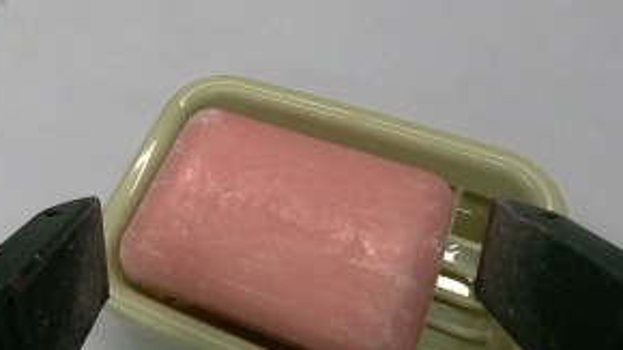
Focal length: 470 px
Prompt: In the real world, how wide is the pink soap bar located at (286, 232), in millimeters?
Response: roughly 51 millimeters

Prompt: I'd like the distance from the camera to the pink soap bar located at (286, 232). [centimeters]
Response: Looks like 11.5 centimeters.

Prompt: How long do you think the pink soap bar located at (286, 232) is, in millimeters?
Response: I make the pink soap bar located at (286, 232) about 75 millimeters.

